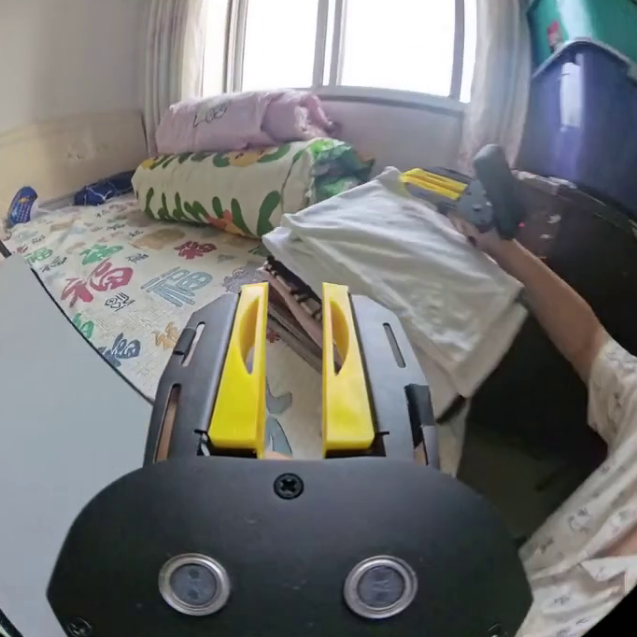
Question: quick check: the patterned bedsheet at (123, 272) or the t-shirt at (395, 262) closer to cam?
Answer: the t-shirt

Question: Which is at a greater distance from the camera, the rolled green-and-white quilt at (236, 182) or the surface at (401, 148)?
Answer: the surface at (401, 148)

Question: How far into the scene is the pink blanket at (246, 118), counting from the camera in cm?
Answer: 103.9 centimeters

Question: Can you tell me whether the surface at (233, 103) or the surface at (325, 96) is closer to the camera?
Answer: the surface at (233, 103)

